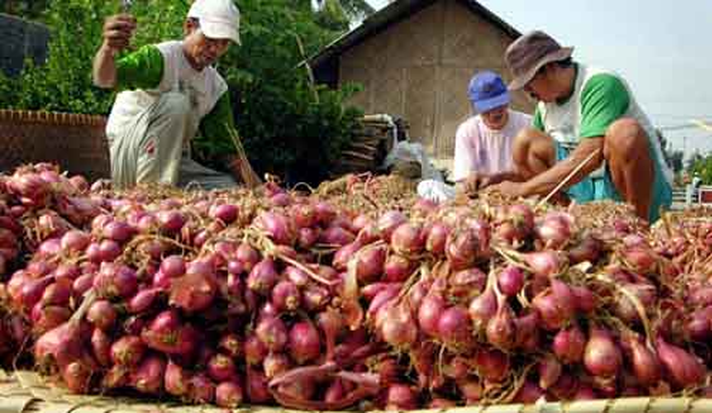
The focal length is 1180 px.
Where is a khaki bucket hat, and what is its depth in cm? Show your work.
Location: (533, 56)
Edges: (510, 70), (557, 42)
Span in the image = √((557 − 510)² + (70 − 42)²) = 55 px
True span ≈ 22.9 cm
Distance from the camera = focal length × true span ÷ span in the image = 1180 × 22.9 ÷ 55 = 491.3 cm
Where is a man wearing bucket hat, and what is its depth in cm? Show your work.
Location: (583, 133)
Edges: (510, 44), (657, 218)
Span in the image = √((657 − 510)² + (218 − 44)²) = 228 px
True span ≈ 94.2 cm
Distance from the camera = focal length × true span ÷ span in the image = 1180 × 94.2 ÷ 228 = 487.5 cm
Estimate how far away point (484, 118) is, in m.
5.817
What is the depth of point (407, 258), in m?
2.974
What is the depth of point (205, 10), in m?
5.274
